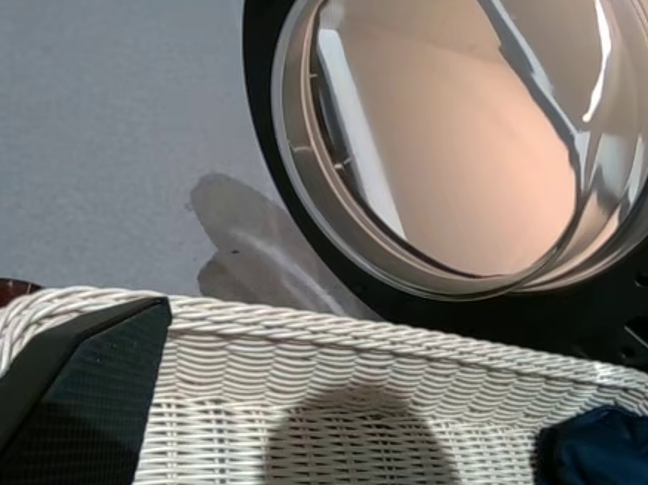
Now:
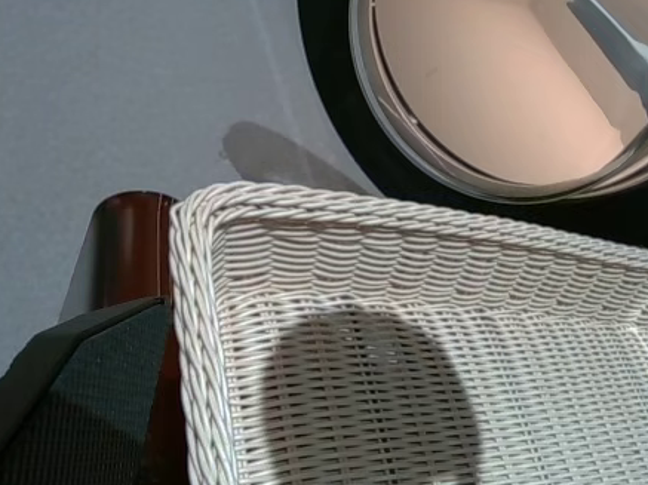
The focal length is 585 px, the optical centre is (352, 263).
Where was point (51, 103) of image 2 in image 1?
[21, 146]
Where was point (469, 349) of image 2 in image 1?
[352, 462]
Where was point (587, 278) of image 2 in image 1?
[502, 386]
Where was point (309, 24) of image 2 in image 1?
[255, 93]
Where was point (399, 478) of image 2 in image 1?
out of view
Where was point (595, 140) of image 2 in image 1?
[517, 239]
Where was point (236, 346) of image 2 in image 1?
hidden
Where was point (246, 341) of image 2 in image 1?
hidden
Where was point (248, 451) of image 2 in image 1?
out of view
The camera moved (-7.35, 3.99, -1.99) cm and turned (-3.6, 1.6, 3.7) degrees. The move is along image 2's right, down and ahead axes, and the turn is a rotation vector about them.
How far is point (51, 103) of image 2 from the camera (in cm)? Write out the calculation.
In image 1: (21, 146)
Lens distortion: small
With the camera's turn undone = (21, 146) rotated by (3.6, -1.6, -3.7) degrees = (-14, 128)
Shift in x = -14 − 51 = -65 px
Pixels from centre = -14 − 352 = -366 px
Depth = (focal length × move right − pixels from centre × move ahead) ÷ shift = (585 × (-7.35) − (-366) × (-1.99)) ÷ (-65) = (-4299.75 − 728.34) ÷ (-65) = -5028.09 ÷ (-65) = 77.4 cm
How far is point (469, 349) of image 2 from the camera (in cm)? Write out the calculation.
In image 1: (352, 462)
Lens distortion: small
With the camera's turn undone = (352, 462) rotated by (3.6, -1.6, -3.7) degrees = (347, 422)
Shift in x = 347 − 469 = -122 px
Pixels from centre = 347 − 352 = -5 px
Depth = (focal length × move right − pixels from centre × move ahead) ÷ shift = (585 × (-7.35) − (-5) × (-1.99)) ÷ (-122) = (-4299.75 − 9.95) ÷ (-122) = -4309.7 ÷ (-122) = 35.3 cm
